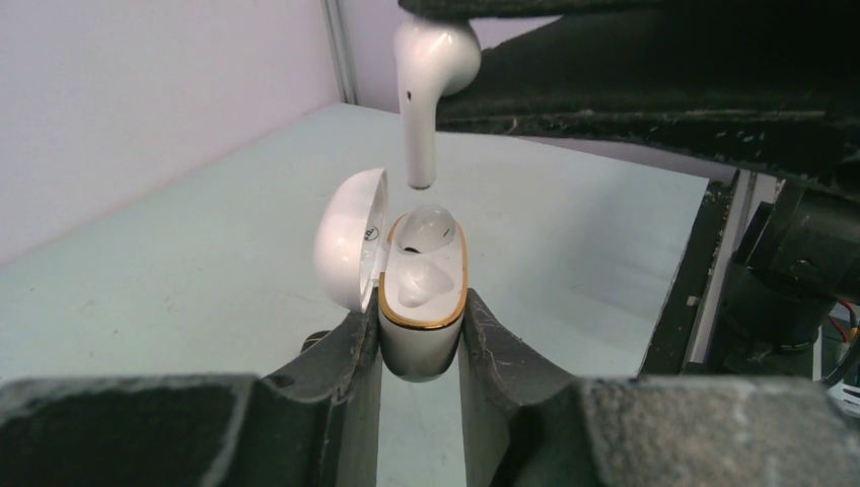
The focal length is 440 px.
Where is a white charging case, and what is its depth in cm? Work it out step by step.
Pixel: (362, 261)
Edge pixels: (336, 190), (458, 337)
Size in the image = √((458 − 336)² + (337 − 190)²) = 191 px
Actual size ≈ 5.0 cm
Depth = focal length × actual size ÷ size in the image = 440 × 5.0 ÷ 191 = 11.5 cm
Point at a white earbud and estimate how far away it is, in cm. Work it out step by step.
Pixel: (428, 230)
Edge pixels: (403, 228), (455, 228)
Size in the image = 455 − 403 = 52 px
Actual size ≈ 1.5 cm
Depth = focal length × actual size ÷ size in the image = 440 × 1.5 ÷ 52 = 12.7 cm
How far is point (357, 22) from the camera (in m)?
0.825
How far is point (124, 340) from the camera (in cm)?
43.4
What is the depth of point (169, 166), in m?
0.682
